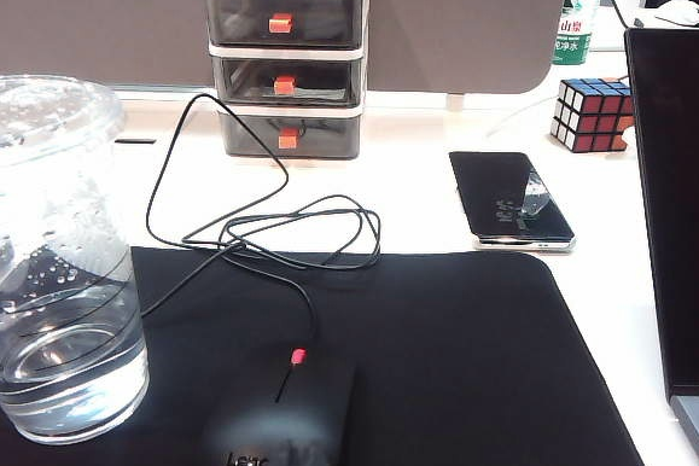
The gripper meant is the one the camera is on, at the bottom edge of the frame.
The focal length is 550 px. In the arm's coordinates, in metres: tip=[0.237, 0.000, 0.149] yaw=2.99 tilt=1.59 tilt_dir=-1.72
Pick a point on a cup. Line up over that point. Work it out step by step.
Cup: pixel (52, 338)
Where the gripper would land: below the picture
Error right in the picture ≈ -0.114 m
Error up in the picture ≈ 0.108 m
Picture right, in the arm's axes = (cos(yaw), sin(yaw)) = (cos(2.99), sin(2.99)) = (-0.989, 0.151)
Picture up, in the arm's axes = (-sin(yaw), cos(yaw)) = (-0.151, -0.989)
Move = error right × picture right + error up × picture up = -0.114 × (-0.989, 0.151) + 0.108 × (-0.151, -0.989) = (0.096, -0.124) m
Target = tip + move = (0.237, 0.000) + (0.096, -0.124) = (0.333, -0.124) m
Length of the move = √(0.096² + (-0.124)²) = 0.157 m
Already lined up (within 0.02 m)? 0.157 ≥ 0.02, so no
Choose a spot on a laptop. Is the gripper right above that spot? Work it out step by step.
Laptop: pixel (680, 69)
Where the gripper would land: below the picture
Error right in the picture ≈ 0.163 m
Error up in the picture ≈ 0.213 m
Picture right, in the arm's axes = (cos(yaw), sin(yaw)) = (cos(2.99), sin(2.99)) = (-0.989, 0.151)
Picture up, in the arm's axes = (-sin(yaw), cos(yaw)) = (-0.151, -0.989)
Move = error right × picture right + error up × picture up = 0.163 × (-0.989, 0.151) + 0.213 × (-0.151, -0.989) = (-0.193, -0.186) m
Target = tip + move = (0.237, 0.000) + (-0.193, -0.186) = (0.044, -0.186) m
Length of the move = √((-0.193)² + (-0.186)²) = 0.268 m
Lined up (within 0.02 m)? 0.268 ≥ 0.02, so no
